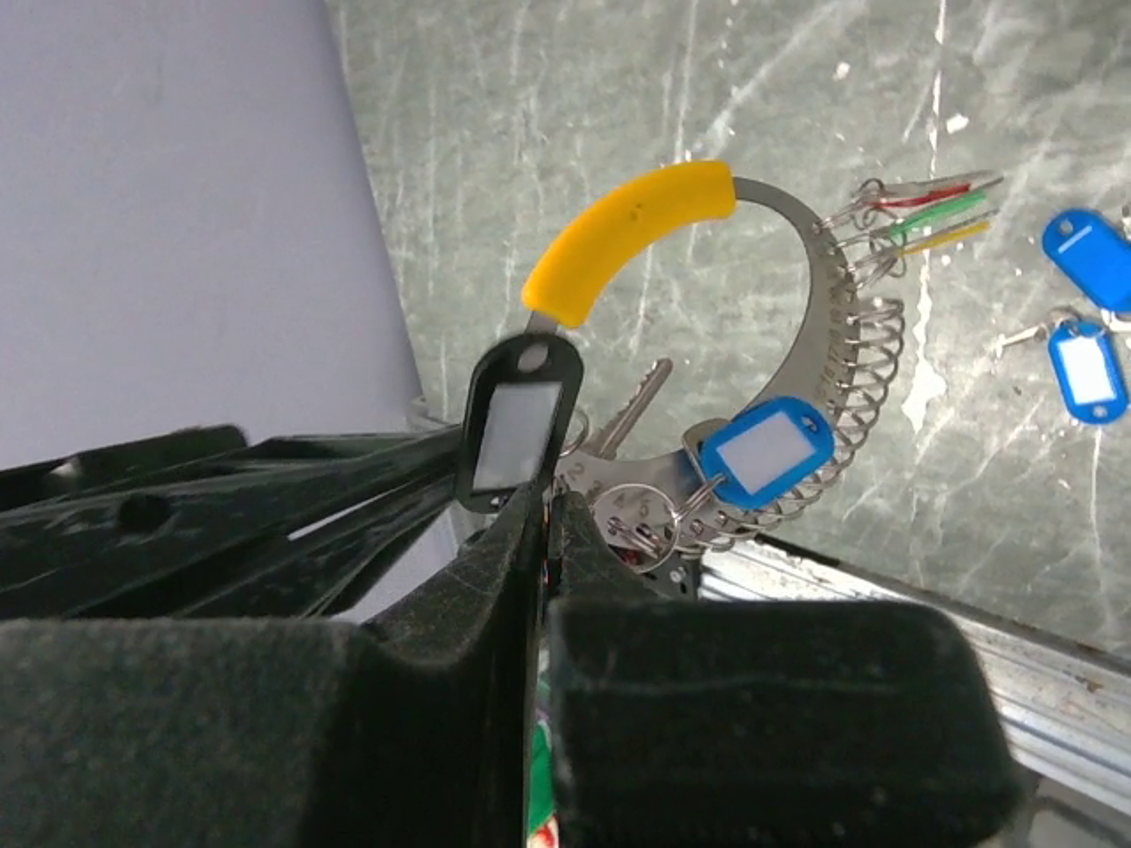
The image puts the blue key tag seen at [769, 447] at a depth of 18.2 centimetres.
